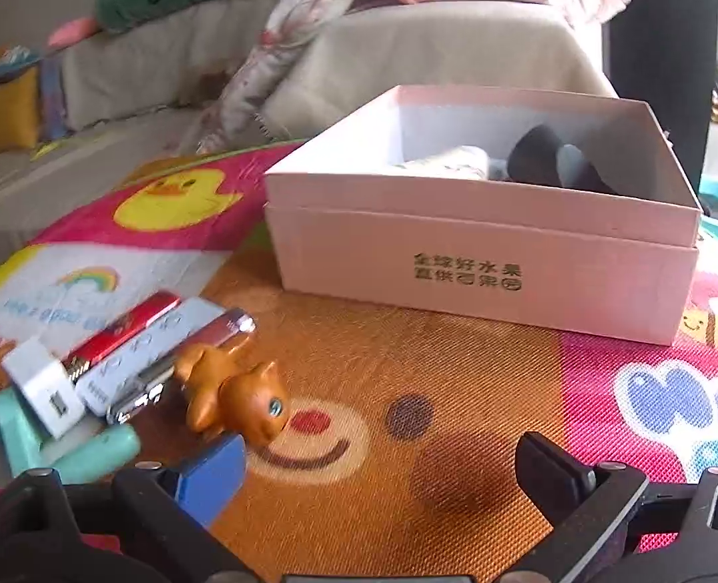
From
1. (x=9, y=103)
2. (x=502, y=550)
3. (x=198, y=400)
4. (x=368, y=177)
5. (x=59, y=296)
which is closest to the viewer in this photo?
(x=502, y=550)

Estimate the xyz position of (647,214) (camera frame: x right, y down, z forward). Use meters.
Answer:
(0.111, -0.031, 0.168)

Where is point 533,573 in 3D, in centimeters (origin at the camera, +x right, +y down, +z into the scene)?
(2.3, 3.7, 5.5)

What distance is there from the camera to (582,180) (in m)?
0.29

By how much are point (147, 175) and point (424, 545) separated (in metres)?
0.50

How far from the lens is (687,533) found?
0.06 m

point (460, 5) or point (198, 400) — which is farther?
point (460, 5)

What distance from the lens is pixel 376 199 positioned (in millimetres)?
215

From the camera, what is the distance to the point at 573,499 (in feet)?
0.30

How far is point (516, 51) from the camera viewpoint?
0.40 m

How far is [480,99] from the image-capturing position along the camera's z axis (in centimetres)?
35.1

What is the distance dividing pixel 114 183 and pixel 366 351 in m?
0.70

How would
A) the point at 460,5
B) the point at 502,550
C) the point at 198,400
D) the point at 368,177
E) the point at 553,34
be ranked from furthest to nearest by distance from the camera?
the point at 460,5
the point at 553,34
the point at 368,177
the point at 198,400
the point at 502,550

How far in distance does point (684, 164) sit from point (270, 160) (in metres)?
0.91

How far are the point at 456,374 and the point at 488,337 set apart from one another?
0.03m

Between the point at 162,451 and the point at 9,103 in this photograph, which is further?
the point at 9,103

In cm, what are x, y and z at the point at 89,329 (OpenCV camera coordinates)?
(-15.8, 2.0, 26.0)

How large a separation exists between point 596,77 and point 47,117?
1.53 metres

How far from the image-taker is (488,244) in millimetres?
203

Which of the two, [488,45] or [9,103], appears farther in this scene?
[9,103]

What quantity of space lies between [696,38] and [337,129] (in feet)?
2.95

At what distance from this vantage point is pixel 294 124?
0.49 m

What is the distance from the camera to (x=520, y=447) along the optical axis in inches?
5.03
